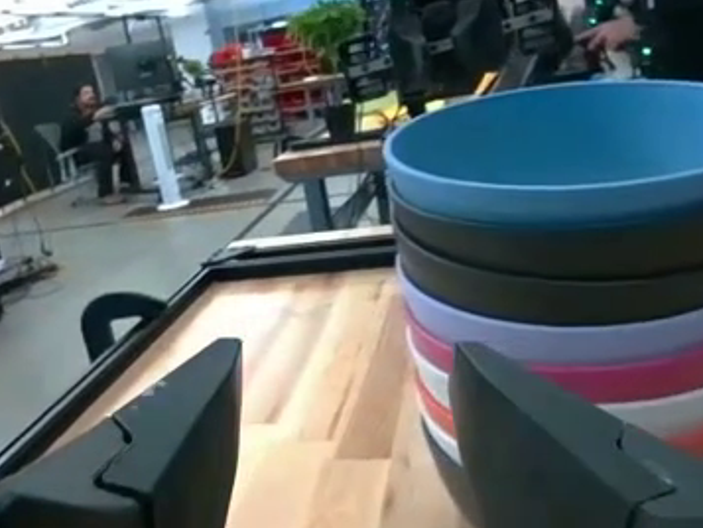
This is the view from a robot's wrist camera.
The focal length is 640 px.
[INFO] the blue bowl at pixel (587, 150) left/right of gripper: right
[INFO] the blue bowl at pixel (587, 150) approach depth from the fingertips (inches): 9
